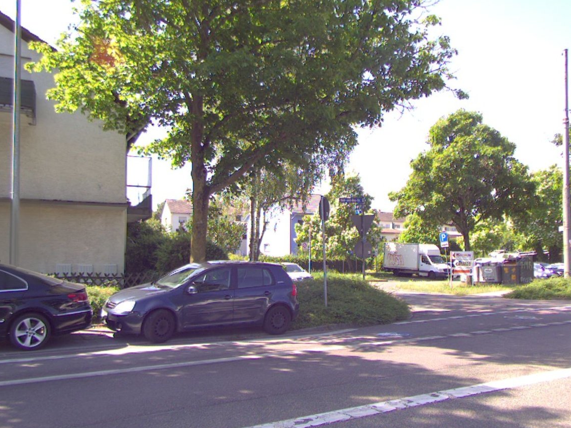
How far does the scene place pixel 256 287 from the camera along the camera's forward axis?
10.2 meters

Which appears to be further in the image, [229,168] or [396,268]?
[396,268]

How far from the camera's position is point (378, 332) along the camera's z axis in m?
9.93

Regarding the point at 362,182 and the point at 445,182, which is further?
the point at 362,182

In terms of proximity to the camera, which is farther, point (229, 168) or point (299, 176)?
point (299, 176)

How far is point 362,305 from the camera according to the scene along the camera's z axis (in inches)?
492

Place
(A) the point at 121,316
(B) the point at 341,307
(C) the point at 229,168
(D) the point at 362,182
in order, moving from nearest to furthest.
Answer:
(A) the point at 121,316
(B) the point at 341,307
(C) the point at 229,168
(D) the point at 362,182

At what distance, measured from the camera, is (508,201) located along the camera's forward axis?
3122cm

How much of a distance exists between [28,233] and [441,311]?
1380 cm

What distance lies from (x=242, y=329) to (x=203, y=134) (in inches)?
221

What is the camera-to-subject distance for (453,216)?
3079 centimetres

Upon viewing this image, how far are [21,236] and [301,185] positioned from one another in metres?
10.8

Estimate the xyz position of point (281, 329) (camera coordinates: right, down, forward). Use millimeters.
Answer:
(-95, 2420, 10662)

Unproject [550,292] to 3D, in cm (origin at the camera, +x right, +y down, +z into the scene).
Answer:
(1113, 320, 2108)

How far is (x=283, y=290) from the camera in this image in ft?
35.1

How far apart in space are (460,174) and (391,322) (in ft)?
53.7

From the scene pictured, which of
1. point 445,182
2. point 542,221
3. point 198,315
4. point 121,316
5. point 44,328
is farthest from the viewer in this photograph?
point 542,221

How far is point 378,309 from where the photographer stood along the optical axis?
12.6 meters

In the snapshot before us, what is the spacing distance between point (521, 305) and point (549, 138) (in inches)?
549

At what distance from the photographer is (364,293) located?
13.6 m

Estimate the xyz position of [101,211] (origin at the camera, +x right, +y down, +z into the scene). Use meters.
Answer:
(-6.75, -0.10, 17.92)

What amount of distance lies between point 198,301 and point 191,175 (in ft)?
14.6

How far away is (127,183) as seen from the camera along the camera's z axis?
19.5 metres
